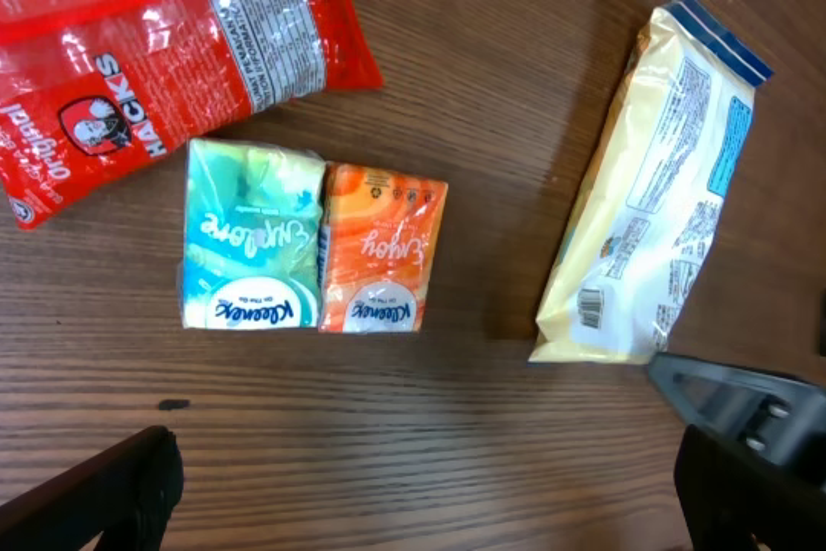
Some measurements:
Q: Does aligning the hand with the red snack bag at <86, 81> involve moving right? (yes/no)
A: No.
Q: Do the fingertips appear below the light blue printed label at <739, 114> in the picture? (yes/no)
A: Yes.
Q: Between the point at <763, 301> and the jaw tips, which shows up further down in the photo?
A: The jaw tips are further down in the photo.
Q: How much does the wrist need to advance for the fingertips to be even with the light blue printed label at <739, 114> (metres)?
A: About 0.254 metres, forward only.
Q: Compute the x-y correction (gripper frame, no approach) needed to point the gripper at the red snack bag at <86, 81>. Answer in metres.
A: In the gripper's frame, pointing the fingers straight at the red snack bag at <86, 81> calls for a shift of 0.102 metres left and 0.060 metres up.
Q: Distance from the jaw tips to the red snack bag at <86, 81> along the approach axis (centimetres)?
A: The red snack bag at <86, 81> is 8.6 centimetres ahead.
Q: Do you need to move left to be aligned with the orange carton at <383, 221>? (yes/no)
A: Yes.
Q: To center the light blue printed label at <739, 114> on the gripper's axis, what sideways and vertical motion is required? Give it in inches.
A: Aligning the claw with the light blue printed label at <739, 114> in the tool frame takes 7.7 inches right and 1.1 inches up.
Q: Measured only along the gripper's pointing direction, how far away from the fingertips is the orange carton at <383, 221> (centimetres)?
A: I'd say 13.4 centimetres.
